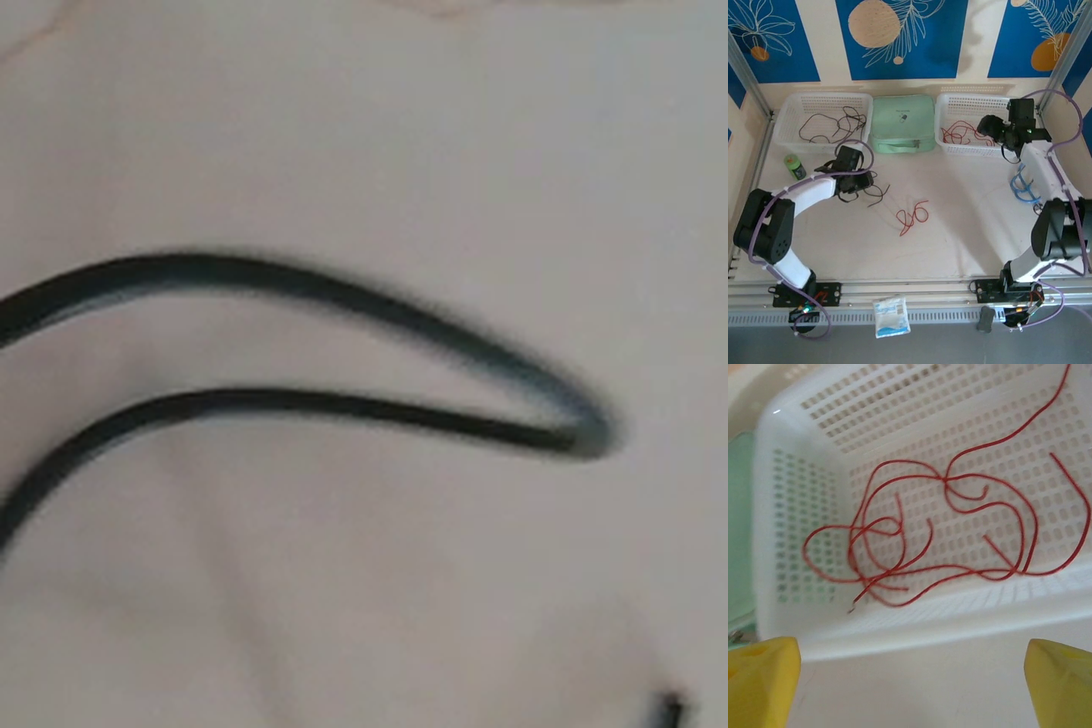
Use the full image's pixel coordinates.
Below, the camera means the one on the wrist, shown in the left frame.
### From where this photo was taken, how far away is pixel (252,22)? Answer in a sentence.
Pixel (252,22) has a depth from the camera of 0.147 metres.

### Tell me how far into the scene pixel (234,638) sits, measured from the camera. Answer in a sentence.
The photo places pixel (234,638) at a depth of 0.144 metres.

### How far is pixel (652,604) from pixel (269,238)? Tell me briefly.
Straight-line distance, pixel (652,604) to pixel (269,238): 0.067 metres.

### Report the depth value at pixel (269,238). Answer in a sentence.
Pixel (269,238) sits 0.148 metres from the camera.

